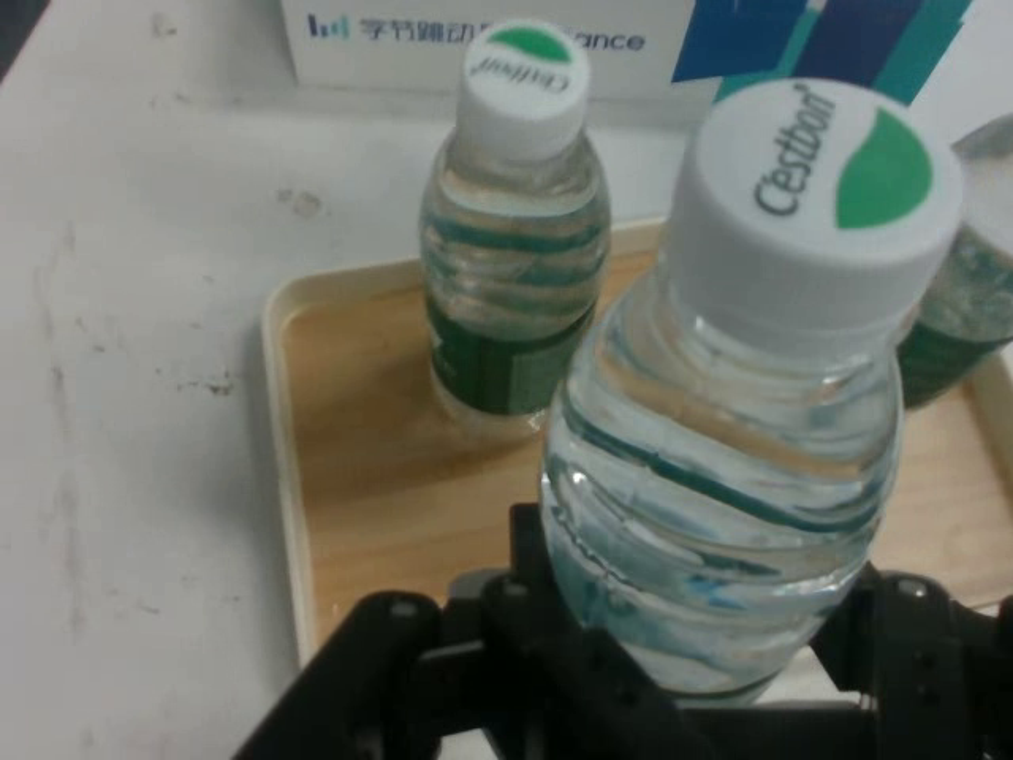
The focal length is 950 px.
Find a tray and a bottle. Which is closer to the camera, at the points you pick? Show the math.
Tray: pixel (391, 502), depth ≈ 35.9 cm
Bottle: pixel (515, 220), depth ≈ 24.7 cm
Comparison: 24.7 < 35.9
Answer: bottle
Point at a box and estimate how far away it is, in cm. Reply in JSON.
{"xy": [656, 48], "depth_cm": 41.6}
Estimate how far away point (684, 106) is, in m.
0.447
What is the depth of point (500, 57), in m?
0.223
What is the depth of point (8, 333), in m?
0.382
